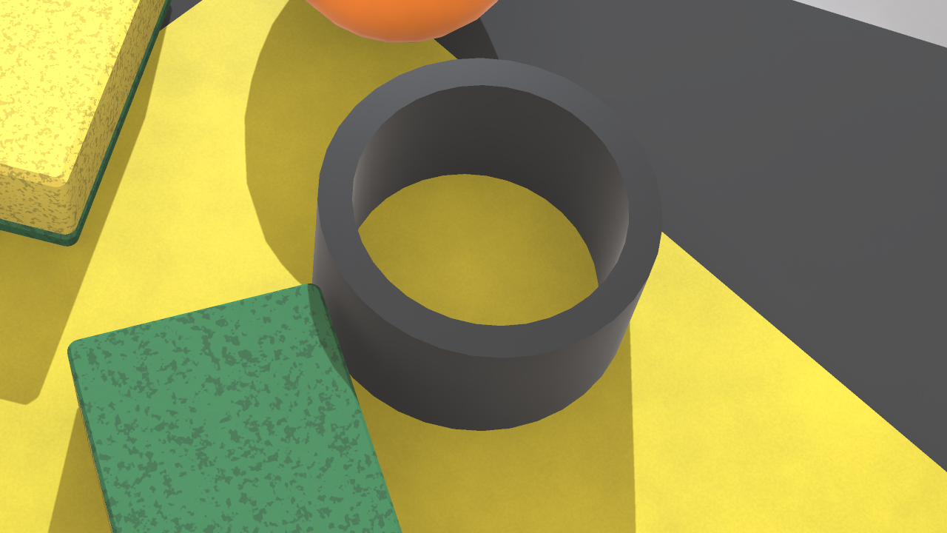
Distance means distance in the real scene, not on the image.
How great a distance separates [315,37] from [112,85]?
0.250ft

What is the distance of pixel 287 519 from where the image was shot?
43.6cm

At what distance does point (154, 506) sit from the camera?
43.3 centimetres

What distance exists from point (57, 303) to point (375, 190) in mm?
97

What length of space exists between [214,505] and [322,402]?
0.039m

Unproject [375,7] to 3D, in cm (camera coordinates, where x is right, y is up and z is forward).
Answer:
(-2.9, 7.6, 50.9)

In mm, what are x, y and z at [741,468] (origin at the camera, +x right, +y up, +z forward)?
(77, -58, 494)

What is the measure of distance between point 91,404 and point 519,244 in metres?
0.142

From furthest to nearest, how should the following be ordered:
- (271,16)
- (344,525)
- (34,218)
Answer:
(271,16)
(34,218)
(344,525)

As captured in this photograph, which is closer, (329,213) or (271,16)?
(329,213)

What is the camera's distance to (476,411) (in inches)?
18.86

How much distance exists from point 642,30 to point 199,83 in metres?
0.146

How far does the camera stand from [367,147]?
0.478 meters

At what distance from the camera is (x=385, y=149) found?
0.495 meters

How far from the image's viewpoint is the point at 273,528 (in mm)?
434

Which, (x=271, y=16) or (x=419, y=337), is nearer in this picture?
(x=419, y=337)

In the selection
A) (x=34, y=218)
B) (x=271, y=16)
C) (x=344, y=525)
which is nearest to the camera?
(x=344, y=525)

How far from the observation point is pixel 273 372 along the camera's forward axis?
0.454m

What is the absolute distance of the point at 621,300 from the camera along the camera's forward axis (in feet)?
1.513

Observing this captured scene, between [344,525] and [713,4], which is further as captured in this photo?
[713,4]

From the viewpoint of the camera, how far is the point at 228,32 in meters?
0.547

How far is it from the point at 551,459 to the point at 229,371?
3.82 inches

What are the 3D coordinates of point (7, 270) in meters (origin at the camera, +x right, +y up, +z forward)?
(-0.134, -0.001, 0.498)
